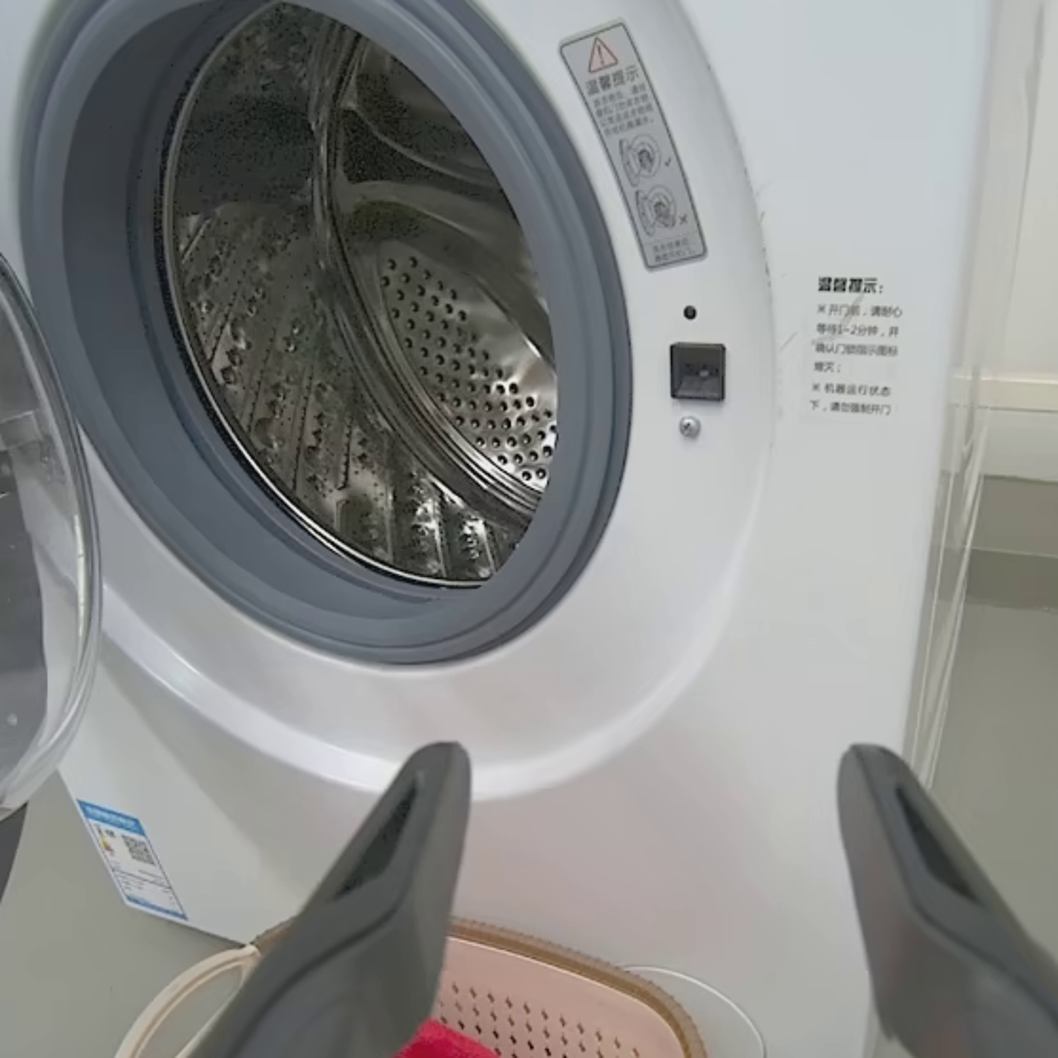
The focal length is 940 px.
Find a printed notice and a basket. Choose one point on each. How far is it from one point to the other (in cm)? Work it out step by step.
Printed notice: pixel (857, 320), depth ≈ 31.0 cm
Basket: pixel (595, 1036), depth ≈ 50.8 cm
Gap across the image ≈ 33.8 cm
Depth gap = 50.8 − 31.0 = 19.8 cm
Straight-line distance = √(gap across the image² + depth gap²) = √(33.8² + 19.8²) = 39.2 cm
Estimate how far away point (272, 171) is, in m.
0.62
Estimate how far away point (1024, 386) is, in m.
1.04
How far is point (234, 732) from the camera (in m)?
0.56
